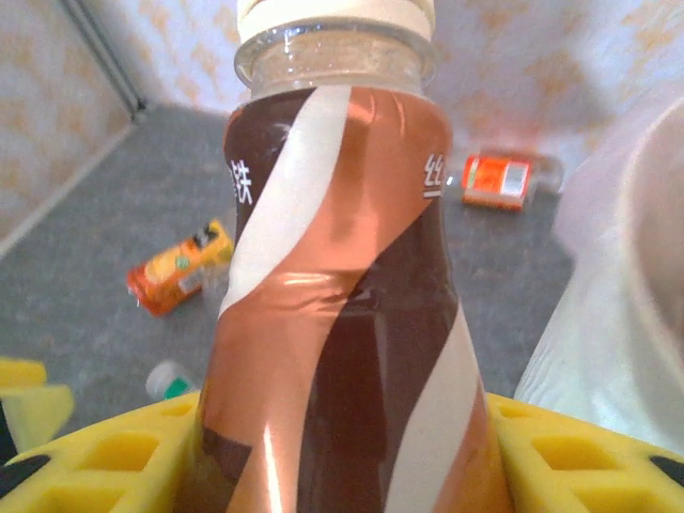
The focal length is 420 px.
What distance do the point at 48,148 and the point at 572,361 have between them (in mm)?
819

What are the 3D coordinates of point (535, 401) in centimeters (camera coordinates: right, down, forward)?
(13.2, 10.4, 29.0)

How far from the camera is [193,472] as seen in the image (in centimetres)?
6.6

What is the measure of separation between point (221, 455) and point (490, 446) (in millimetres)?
41

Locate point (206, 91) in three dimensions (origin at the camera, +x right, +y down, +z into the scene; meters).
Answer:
(-0.239, -0.276, 0.710)

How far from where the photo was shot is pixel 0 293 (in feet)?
1.835

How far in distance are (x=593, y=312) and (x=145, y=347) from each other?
0.472 m

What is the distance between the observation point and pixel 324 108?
6.6 centimetres

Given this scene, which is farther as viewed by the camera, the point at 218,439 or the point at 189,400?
the point at 189,400

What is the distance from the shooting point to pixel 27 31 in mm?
621

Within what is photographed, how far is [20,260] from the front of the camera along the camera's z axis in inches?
23.20

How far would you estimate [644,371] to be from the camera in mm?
149

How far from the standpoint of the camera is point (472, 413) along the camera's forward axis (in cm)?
6.4

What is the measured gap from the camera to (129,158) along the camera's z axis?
69.0 centimetres

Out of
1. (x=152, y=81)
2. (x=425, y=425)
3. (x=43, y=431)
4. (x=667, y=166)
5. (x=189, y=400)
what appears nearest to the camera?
(x=425, y=425)

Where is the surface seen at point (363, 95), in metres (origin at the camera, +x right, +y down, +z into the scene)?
(0.003, -0.025, 0.067)

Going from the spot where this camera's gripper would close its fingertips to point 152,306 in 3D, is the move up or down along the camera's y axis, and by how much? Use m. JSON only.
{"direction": "down", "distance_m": 0.025}

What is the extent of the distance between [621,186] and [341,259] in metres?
0.166

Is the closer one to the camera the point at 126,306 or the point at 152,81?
the point at 126,306

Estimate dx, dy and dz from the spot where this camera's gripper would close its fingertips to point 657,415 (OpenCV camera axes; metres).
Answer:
(0.113, 0.024, 0.057)

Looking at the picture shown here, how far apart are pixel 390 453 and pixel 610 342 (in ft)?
0.472

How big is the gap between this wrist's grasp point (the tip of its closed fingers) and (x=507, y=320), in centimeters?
40.8

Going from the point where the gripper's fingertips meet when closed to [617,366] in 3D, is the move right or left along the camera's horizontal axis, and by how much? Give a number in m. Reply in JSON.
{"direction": "right", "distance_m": 0.105}

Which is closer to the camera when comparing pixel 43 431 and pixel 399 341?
pixel 399 341

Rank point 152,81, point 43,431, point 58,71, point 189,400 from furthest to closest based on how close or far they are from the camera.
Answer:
point 152,81 → point 58,71 → point 43,431 → point 189,400

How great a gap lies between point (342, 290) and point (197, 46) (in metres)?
0.701

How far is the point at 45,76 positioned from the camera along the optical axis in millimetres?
661
